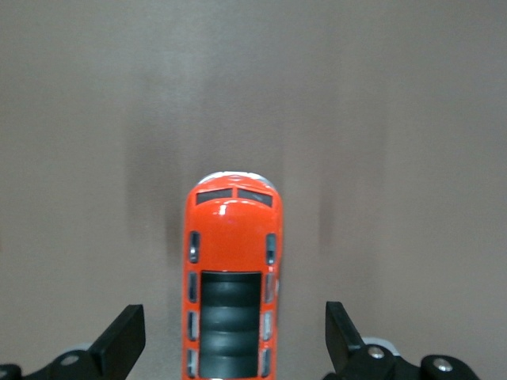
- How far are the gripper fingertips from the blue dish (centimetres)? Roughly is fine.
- Not visible
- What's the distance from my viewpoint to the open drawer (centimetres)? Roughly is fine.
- Not in frame
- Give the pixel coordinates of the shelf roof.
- Not visible
